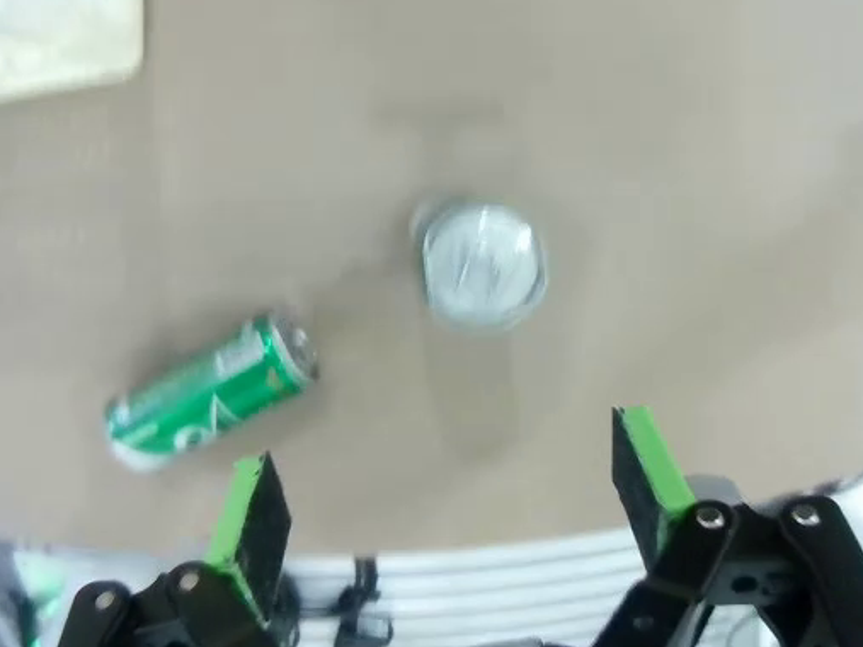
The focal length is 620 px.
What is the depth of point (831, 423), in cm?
44.6
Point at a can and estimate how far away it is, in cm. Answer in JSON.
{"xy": [264, 365], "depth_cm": 32.1}
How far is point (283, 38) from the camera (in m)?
0.343
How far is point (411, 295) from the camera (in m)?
0.373
